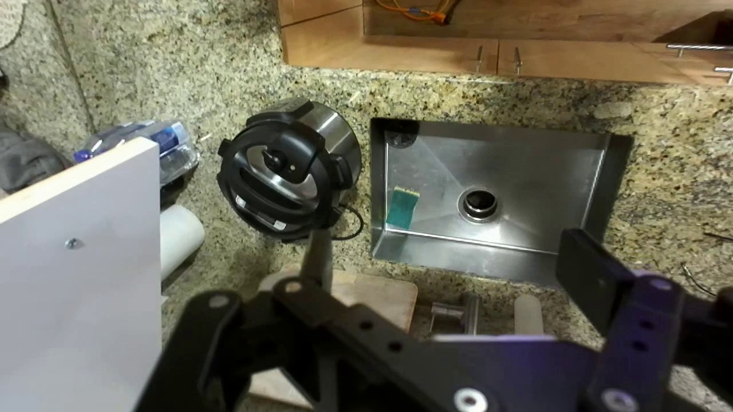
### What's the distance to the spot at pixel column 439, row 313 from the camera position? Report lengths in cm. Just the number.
102.2

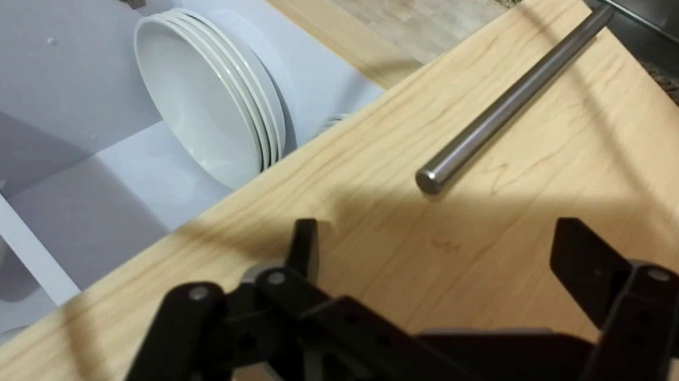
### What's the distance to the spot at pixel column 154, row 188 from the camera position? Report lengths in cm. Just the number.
63.8

